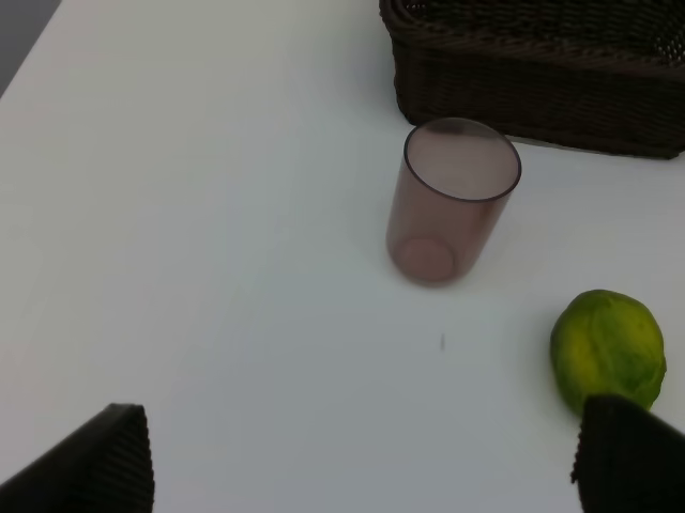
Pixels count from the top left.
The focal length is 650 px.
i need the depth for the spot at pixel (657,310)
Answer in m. 0.443
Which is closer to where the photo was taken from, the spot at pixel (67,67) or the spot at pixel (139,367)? spot at pixel (139,367)
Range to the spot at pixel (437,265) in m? 0.410
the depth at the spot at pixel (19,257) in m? 0.415
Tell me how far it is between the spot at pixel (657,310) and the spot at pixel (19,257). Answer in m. 0.420
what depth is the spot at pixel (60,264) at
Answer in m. 0.415
